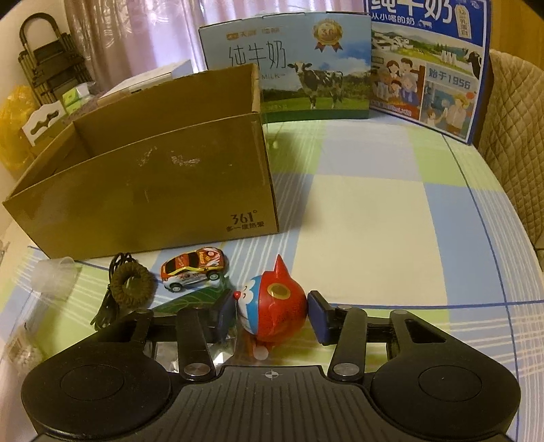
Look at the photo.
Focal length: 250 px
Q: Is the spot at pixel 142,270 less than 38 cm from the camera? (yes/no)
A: Yes
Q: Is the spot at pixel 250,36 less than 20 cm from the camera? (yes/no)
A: No
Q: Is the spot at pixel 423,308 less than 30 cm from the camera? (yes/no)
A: Yes
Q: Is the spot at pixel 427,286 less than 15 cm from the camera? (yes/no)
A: No
